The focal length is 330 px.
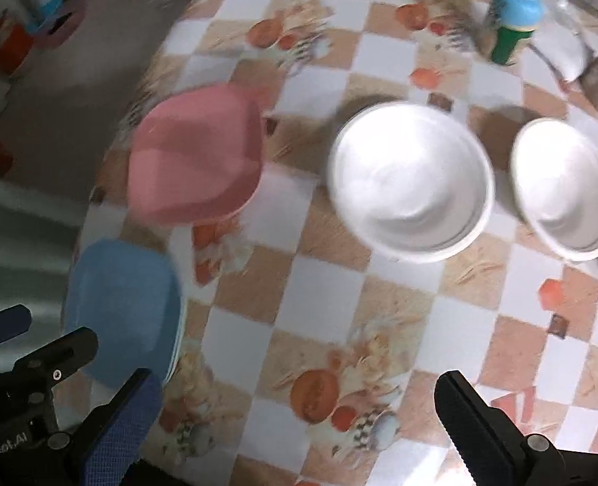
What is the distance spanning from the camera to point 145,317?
0.276 m

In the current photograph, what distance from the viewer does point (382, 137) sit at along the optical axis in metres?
0.256

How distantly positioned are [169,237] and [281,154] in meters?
0.130

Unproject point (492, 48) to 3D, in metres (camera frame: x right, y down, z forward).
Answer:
(0.197, -0.207, 0.253)

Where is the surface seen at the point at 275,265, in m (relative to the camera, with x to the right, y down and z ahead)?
(-0.020, 0.019, 0.274)

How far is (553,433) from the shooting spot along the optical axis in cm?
20.5

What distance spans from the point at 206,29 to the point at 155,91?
101 millimetres

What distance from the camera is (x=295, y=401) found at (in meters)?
0.253

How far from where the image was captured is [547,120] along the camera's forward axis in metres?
0.213

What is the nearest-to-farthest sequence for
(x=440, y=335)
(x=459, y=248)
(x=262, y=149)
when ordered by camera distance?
1. (x=459, y=248)
2. (x=440, y=335)
3. (x=262, y=149)

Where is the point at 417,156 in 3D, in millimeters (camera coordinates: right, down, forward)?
(101, -76, 263)

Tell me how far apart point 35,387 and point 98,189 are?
0.946ft

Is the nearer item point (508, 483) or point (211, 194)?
point (508, 483)

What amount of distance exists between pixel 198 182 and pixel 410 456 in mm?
315

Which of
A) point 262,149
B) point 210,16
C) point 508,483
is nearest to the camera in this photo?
point 508,483

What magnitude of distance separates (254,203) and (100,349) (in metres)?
0.210

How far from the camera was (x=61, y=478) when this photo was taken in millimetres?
44

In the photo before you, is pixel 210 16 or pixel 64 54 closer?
pixel 210 16

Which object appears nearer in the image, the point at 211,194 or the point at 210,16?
the point at 211,194

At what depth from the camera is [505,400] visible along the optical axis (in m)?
0.223

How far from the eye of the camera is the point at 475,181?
0.225m

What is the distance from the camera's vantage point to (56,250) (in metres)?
0.633

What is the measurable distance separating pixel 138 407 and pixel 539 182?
33.8 cm
